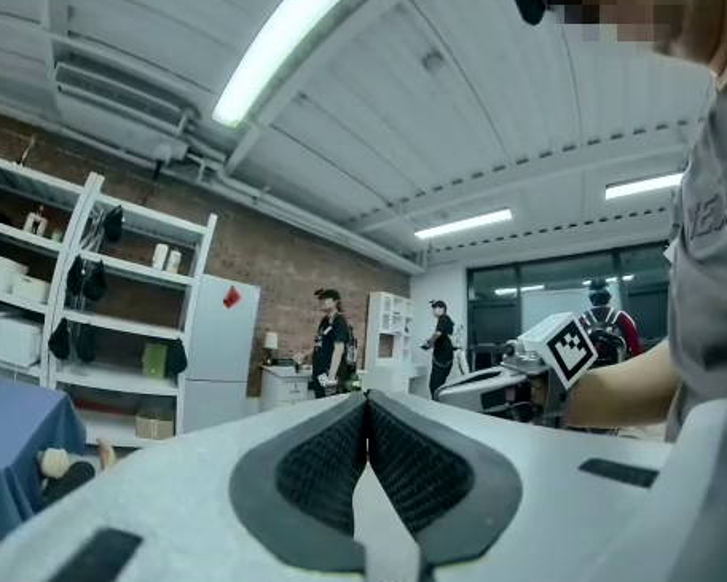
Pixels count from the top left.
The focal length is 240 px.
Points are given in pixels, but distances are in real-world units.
Distance of the point at (217, 200) relative to the point at (300, 176)? Reply in plain English.
Answer:
Roughly 0.99 m in a straight line.
Depth-wise, how much farther is the point at (429, 356) than the point at (185, 193)? Reply in plain English.
Answer:
Close to 2.12 m.
Please report the distance between the lens and the point at (542, 236). Reply in plain English.
Answer:
It's 3.34 m away.
Camera distance of the point at (546, 287)? Reply in plain English.
Answer:
It's about 3.50 m away.
Please give distance of the point at (542, 236) from the point at (546, 287). Reply in plain English.
Answer:
Estimated: 0.85 m.
Estimate how far from the lens the point at (300, 176) is. Reply in plain English.
Answer:
Depth: 2.58 m.
Say which is nearer to the lens: the point at (442, 236) or the point at (217, 200). Reply in plain English.
Answer:
the point at (217, 200)
